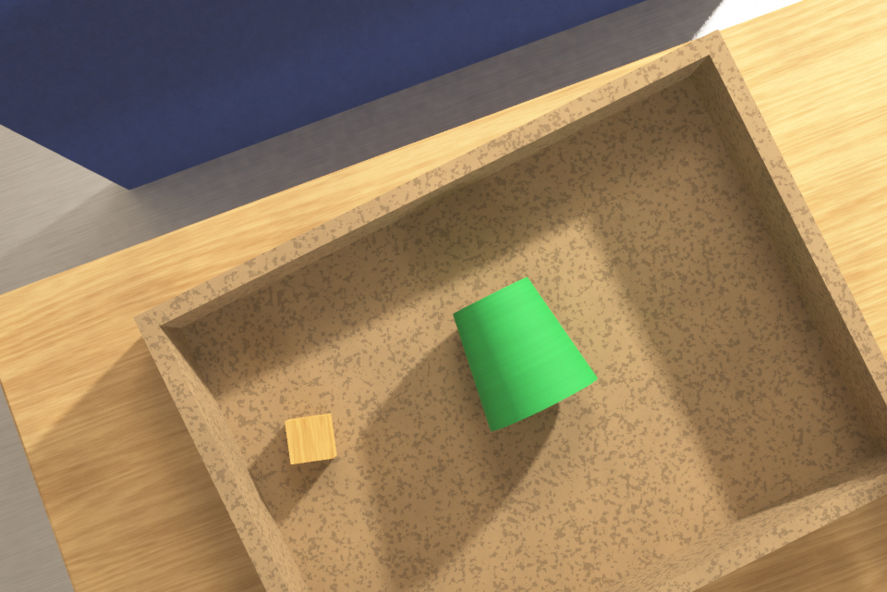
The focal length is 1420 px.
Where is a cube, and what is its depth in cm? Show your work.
Location: (310, 438)
Opposite edges: (287, 442), (334, 435)
Size in pixels = √((334 − 287)² + (442 − 435)²) = 48 px
Physical size ≈ 3.0 cm
Distance from the camera = focal length × physical size / size in pixels = 1420 × 3.0 / 48 = 88.8 cm
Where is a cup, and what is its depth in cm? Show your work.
Location: (519, 354)
Opposite edges: (489, 295), (546, 408)
Size in pixels = √((546 − 489)² + (408 − 295)²) = 127 px
Physical size ≈ 7.7 cm
Distance from the camera = focal length × physical size / size in pixels = 1420 × 7.7 / 127 = 86.1 cm
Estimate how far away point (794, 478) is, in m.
0.937
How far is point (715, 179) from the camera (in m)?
0.945
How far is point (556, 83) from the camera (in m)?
1.759
